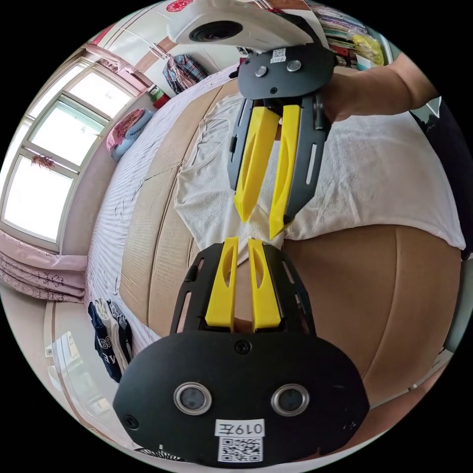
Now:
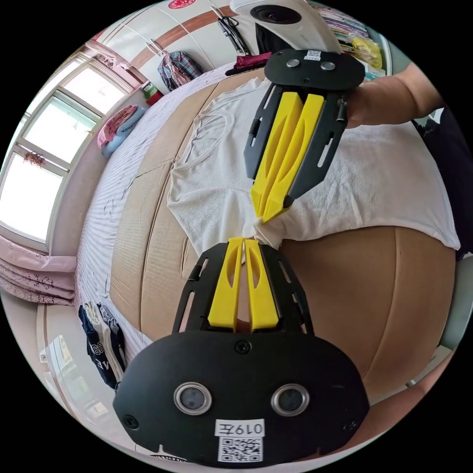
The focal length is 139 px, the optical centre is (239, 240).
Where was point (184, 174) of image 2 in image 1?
[189, 177]
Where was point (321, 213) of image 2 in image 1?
[319, 212]
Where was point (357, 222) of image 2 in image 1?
[355, 221]
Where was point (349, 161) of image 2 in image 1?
[347, 161]
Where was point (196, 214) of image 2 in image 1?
[200, 216]
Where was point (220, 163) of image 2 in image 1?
[223, 166]
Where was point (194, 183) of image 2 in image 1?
[200, 186]
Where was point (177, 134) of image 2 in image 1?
[184, 138]
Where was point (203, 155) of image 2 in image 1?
[208, 158]
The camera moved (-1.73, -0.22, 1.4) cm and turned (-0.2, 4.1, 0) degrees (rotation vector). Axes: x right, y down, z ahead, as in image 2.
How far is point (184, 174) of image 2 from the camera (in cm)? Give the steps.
In image 1: (189, 177)
Lens distortion: too large to triangulate
Estimated depth ≈ 35.1 cm
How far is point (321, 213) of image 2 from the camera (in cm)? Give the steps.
In image 1: (319, 212)
Lens distortion: too large to triangulate
Estimated depth ≈ 20.6 cm
